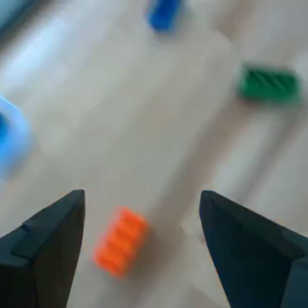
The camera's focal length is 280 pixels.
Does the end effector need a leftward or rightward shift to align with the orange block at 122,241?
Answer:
left
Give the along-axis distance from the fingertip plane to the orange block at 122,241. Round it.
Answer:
15 cm
